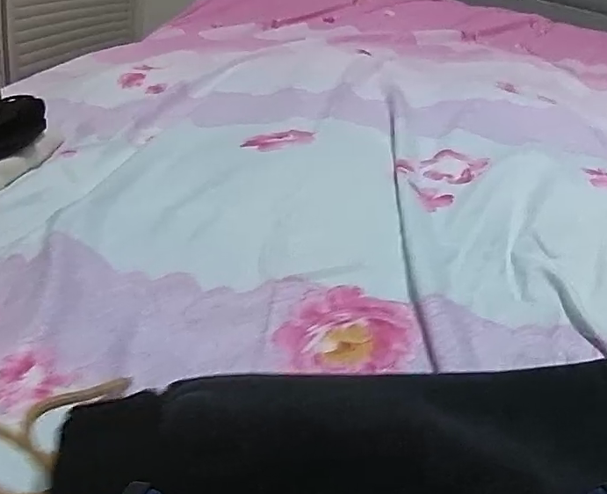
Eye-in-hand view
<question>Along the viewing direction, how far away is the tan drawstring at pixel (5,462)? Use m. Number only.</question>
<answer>0.184</answer>
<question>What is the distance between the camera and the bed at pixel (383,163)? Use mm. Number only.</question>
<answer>453</answer>
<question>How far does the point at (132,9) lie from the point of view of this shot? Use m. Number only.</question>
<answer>2.275</answer>
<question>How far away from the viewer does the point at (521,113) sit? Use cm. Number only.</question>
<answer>57.7</answer>
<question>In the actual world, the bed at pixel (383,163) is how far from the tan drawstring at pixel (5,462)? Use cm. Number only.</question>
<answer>36.3</answer>
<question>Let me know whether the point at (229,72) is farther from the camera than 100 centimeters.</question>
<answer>No</answer>
